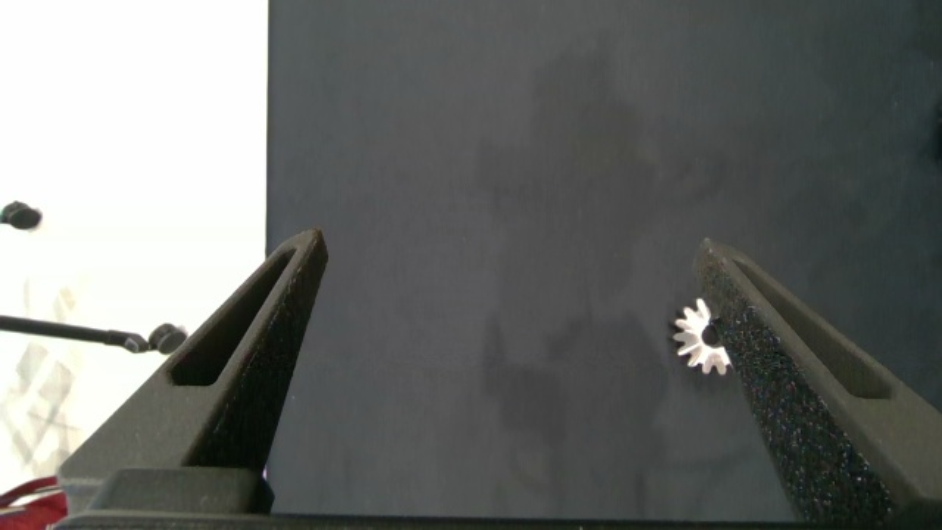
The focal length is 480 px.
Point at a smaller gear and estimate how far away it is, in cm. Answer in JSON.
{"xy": [708, 355], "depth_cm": 32.0}
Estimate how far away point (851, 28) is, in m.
0.341
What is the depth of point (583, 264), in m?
0.370
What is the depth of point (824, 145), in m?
0.337
